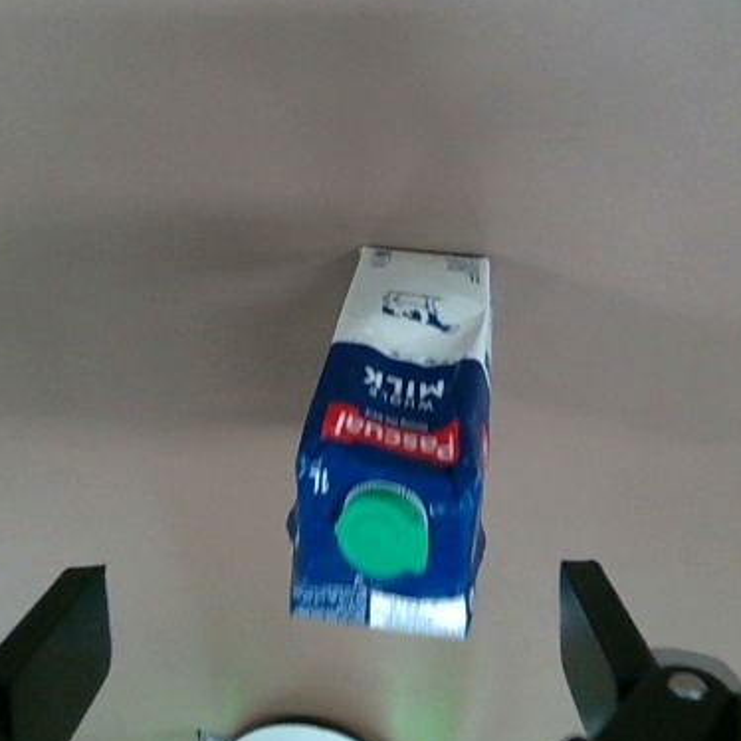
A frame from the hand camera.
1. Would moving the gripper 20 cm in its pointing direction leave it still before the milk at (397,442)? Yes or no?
No.
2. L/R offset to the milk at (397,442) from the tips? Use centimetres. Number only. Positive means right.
1.7
